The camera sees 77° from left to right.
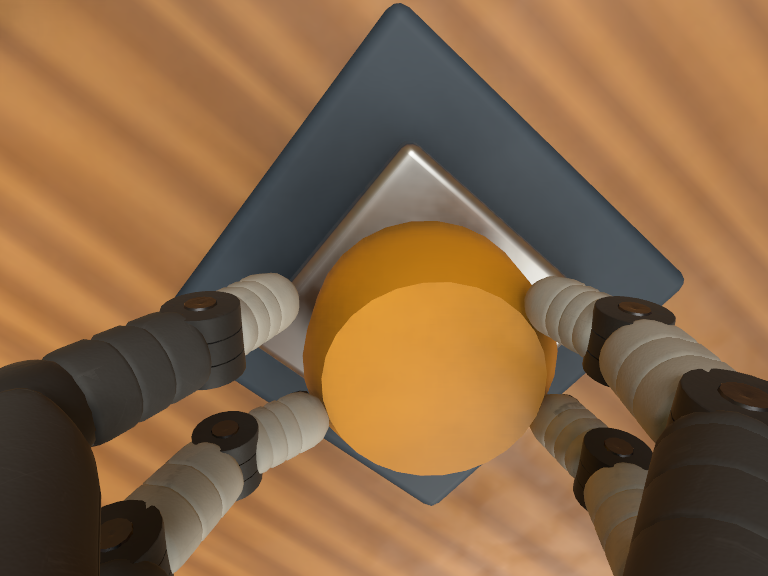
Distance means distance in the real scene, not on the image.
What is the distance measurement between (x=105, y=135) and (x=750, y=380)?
0.188 metres

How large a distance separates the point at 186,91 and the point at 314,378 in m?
0.104

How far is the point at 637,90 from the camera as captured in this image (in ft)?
0.523

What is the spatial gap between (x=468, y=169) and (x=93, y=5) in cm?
12.9

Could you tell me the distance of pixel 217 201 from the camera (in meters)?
0.171

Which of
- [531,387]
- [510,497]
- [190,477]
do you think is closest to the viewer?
[190,477]

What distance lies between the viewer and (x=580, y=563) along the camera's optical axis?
0.784ft

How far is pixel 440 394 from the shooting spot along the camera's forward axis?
0.438ft

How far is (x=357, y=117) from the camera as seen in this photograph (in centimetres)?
15.9

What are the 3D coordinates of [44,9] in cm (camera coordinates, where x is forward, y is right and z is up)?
(14.9, -10.6, 8.7)

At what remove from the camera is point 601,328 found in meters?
0.104

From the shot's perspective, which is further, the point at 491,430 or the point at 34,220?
the point at 34,220

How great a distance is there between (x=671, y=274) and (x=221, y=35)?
179mm

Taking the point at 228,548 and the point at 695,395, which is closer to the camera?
the point at 695,395

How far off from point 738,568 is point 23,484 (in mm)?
74

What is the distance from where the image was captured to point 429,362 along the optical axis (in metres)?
0.130

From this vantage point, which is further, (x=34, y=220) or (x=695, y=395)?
(x=34, y=220)

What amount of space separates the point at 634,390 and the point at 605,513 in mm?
34

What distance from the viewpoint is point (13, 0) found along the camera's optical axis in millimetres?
148

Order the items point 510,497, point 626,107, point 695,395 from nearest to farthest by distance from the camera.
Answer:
point 695,395
point 626,107
point 510,497

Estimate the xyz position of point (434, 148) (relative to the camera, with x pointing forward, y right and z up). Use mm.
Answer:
(163, 17, 47)

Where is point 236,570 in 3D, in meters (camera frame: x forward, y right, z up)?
(0.238, -0.073, -0.140)

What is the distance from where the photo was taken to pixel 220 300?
0.104 m
